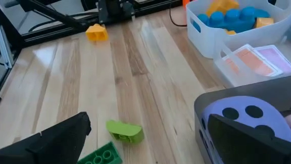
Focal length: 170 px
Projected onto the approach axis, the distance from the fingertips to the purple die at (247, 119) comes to 6.7 cm.
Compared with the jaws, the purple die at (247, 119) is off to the right.
